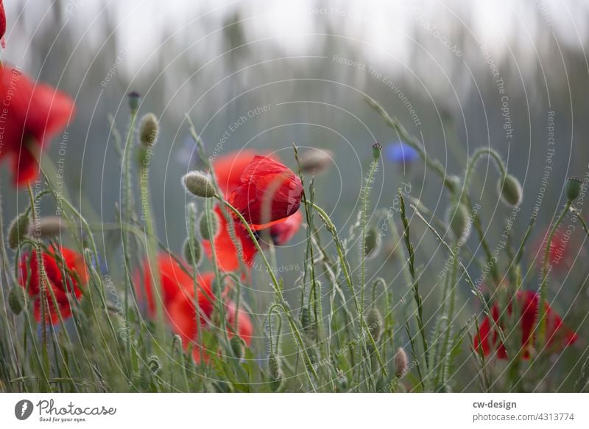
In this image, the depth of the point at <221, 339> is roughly 22.2 inches.
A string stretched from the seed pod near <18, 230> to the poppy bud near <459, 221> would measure 10.2 inches.
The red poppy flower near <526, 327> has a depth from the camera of 23.4 inches.
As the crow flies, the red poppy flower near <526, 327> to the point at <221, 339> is 7.3 inches.
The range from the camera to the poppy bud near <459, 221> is 22.9 inches.
